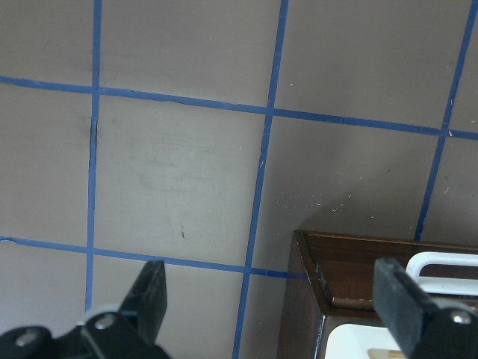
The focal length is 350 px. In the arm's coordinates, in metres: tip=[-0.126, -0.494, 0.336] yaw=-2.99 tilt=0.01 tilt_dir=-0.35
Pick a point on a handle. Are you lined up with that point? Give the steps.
Handle: at (441, 286)
Going straight down, the gripper lands at: (259, 157)
Gap right in the image: about 0.177 m
Gap up in the image: about -0.110 m
Image right, in the arm's axes = (cos(yaw), sin(yaw)) = (cos(-2.99), sin(-2.99)) = (-0.989, -0.151)
Image up, in the arm's axes = (-sin(yaw), cos(yaw)) = (0.151, -0.989)
Move = gap right * image right + gap up * image up = 0.177 * (-0.989, -0.151) + (-0.110) * (0.151, -0.989) = (-0.192, 0.082) m
Target = tip + move = (-0.126, -0.494) + (-0.192, 0.082) = (-0.318, -0.412) m
Length of the move = sqrt((-0.192)^2 + 0.082^2) = 0.209 m
Lined up (within 0.02 m)? 0.209 >= 0.02, so no
